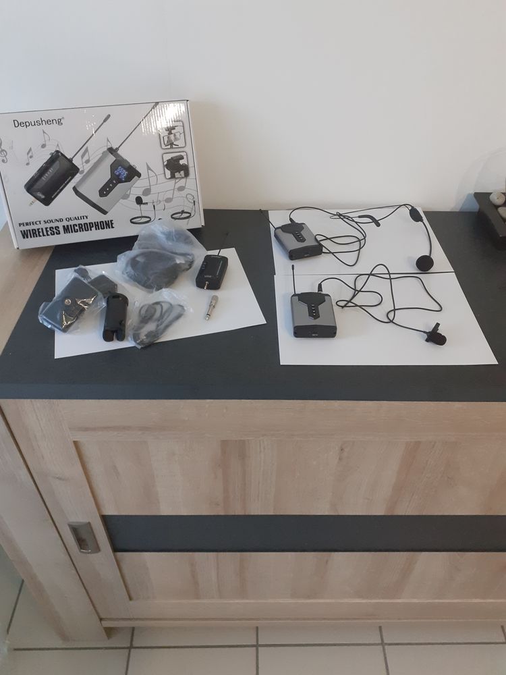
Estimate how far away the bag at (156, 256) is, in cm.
86.8
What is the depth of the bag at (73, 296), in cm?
80.4
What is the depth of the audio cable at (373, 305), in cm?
80.4
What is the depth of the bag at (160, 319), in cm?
77.9
